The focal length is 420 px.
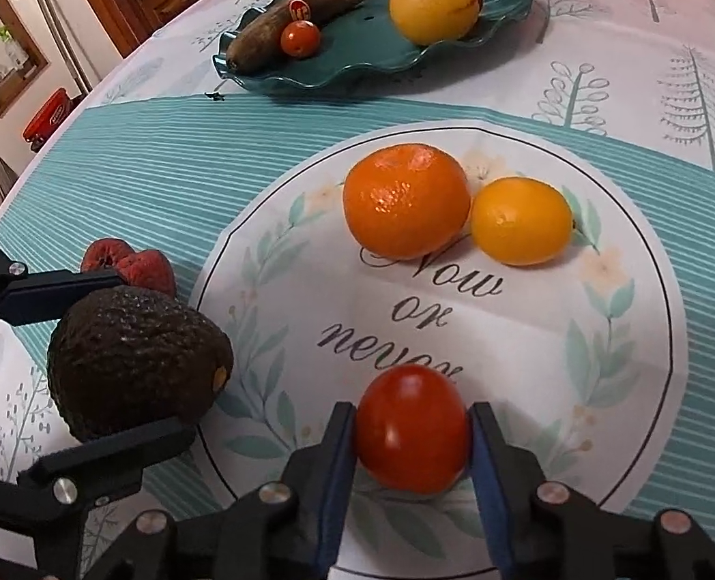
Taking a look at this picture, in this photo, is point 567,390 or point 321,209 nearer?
point 567,390

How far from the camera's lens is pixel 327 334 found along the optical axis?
0.156m

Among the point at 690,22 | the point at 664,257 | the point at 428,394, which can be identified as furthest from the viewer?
the point at 690,22

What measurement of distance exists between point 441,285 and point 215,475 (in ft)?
0.368

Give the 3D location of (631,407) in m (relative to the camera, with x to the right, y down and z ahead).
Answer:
(0.088, 0.038, 0.110)

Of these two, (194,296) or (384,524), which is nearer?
(384,524)

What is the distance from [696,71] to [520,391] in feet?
0.821

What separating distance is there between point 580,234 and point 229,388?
0.496 feet

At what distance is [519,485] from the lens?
78mm

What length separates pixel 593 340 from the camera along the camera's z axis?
0.125 meters

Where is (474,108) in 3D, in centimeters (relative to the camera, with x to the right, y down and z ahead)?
(5.9, -9.6, 19.8)

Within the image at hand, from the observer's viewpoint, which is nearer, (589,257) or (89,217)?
(589,257)

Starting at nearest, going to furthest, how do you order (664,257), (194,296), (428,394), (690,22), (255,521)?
(255,521) < (428,394) < (664,257) < (194,296) < (690,22)

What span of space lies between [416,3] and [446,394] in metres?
0.216

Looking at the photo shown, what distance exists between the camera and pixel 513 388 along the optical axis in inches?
4.97

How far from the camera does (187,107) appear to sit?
0.958ft

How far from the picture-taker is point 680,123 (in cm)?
16.0

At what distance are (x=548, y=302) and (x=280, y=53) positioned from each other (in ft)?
0.814

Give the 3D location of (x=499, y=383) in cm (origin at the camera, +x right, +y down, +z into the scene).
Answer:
(4.6, 3.1, 12.8)

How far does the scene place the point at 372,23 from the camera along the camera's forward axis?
0.877ft

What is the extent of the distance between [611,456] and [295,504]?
9.7cm

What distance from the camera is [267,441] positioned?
0.464 ft

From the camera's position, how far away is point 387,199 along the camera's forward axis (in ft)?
0.452
